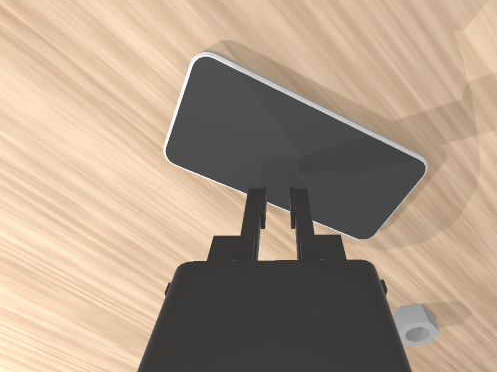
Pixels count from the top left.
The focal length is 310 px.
How far do I shift left or right to line up with the phone? Give it in millimetres.
Answer: Close to 6 mm to the right.
How far do I shift left or right to line up with the nut? Give it in millimetres.
Answer: Close to 111 mm to the right.
How far do I shift left or right to line up with the spot at pixel (228,142)? Give it in millimetres.
Answer: Close to 29 mm to the left.
How far do I shift left or right to line up with the spot at pixel (117,168)? Give it in millimetres.
Answer: Close to 107 mm to the left.
In the wrist image, what vertical offset does the phone have from the end effector's pointing axis? Give it in millimetres.
Answer: You need 23 mm up.
